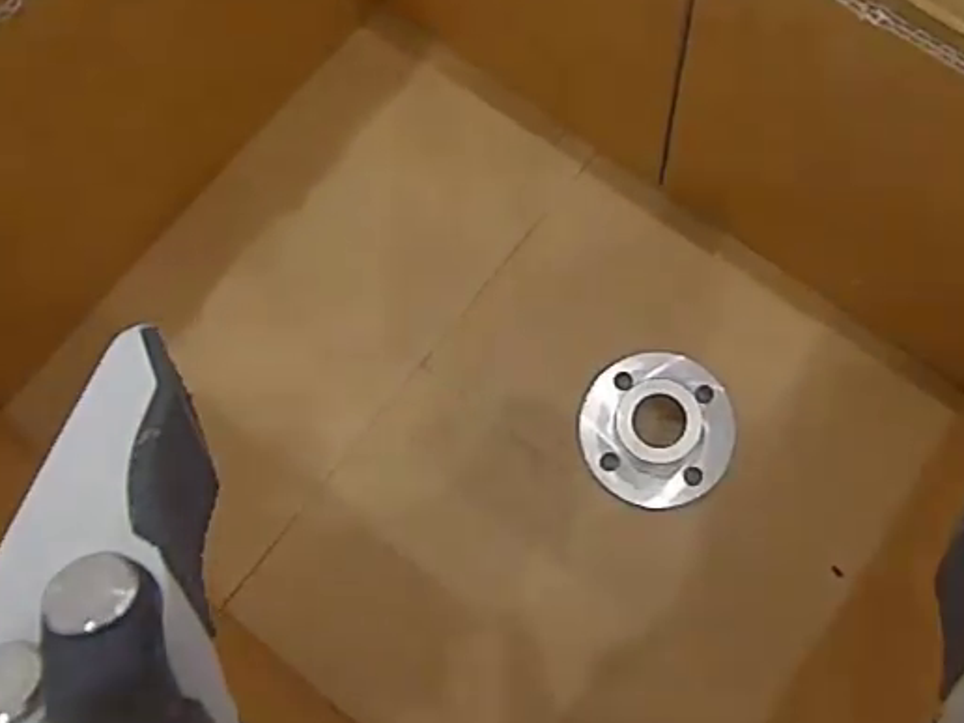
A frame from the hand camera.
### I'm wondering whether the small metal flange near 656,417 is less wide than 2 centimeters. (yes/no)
no

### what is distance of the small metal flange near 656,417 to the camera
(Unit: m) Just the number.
0.332

